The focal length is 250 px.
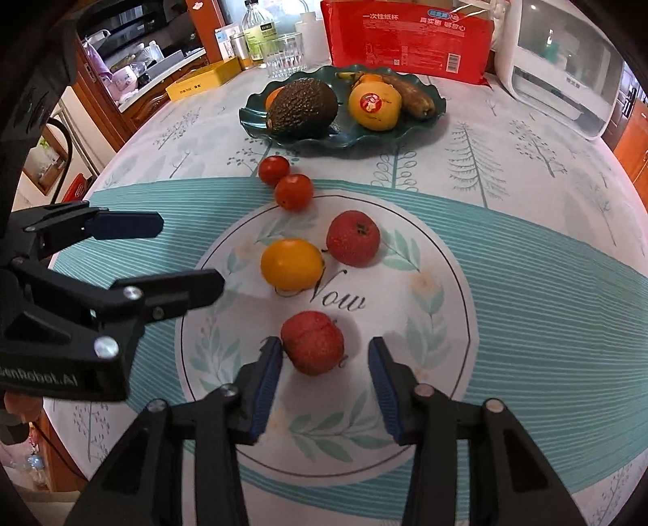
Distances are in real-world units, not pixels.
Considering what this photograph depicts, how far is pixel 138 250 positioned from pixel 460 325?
28.8 cm

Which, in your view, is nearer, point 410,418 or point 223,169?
point 410,418

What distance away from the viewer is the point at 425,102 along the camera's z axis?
18.1 centimetres

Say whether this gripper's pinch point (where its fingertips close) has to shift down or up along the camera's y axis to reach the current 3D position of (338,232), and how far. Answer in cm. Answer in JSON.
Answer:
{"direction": "up", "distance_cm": 6.4}

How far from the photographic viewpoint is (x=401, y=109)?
0.189 m

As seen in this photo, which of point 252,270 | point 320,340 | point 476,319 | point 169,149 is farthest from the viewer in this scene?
point 169,149

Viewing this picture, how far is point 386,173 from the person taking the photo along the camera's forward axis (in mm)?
194

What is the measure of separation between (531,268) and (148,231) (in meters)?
0.284

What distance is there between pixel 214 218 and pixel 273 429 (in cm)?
17.3

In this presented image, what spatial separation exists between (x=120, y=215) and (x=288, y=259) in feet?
0.390

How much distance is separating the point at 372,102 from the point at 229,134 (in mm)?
188

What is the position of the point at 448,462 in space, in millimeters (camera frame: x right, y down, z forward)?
(31, 47, 44)

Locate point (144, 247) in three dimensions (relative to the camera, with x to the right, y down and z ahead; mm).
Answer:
(-181, -31, 200)

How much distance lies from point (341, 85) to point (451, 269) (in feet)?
0.981

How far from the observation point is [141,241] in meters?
0.205

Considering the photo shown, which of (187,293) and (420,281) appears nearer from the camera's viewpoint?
(187,293)

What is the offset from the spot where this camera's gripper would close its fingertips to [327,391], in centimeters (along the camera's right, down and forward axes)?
(0.1, 2.7, 0.0)

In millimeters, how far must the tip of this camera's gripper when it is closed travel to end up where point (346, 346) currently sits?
15

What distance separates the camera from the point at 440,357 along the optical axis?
0.128m

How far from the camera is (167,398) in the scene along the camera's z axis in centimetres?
13.5

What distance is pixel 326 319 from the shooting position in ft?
0.388

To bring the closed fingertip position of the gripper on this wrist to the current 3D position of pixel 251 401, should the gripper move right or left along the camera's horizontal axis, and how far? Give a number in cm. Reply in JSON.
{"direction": "left", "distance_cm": 2.5}

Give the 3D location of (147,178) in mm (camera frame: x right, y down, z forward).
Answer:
(-248, -140, 259)

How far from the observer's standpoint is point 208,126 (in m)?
0.289

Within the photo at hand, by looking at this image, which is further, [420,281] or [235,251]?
[235,251]

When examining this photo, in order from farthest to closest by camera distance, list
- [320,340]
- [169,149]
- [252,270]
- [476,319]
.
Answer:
1. [169,149]
2. [252,270]
3. [476,319]
4. [320,340]

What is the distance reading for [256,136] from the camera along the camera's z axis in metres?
0.204
